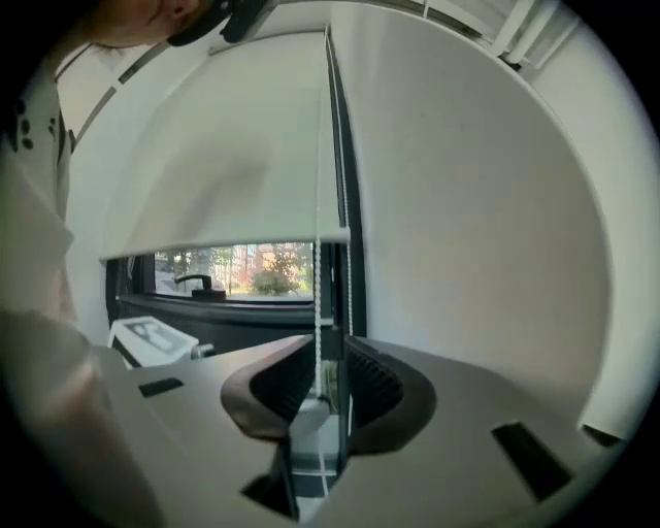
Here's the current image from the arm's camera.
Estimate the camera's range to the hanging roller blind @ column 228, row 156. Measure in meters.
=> about 0.230 m
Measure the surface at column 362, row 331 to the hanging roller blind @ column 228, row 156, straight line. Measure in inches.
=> about 15.4 in
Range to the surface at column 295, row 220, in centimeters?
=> about 22.0 cm
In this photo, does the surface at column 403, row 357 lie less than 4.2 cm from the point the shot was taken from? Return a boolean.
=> false
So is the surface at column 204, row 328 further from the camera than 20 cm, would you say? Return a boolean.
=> true
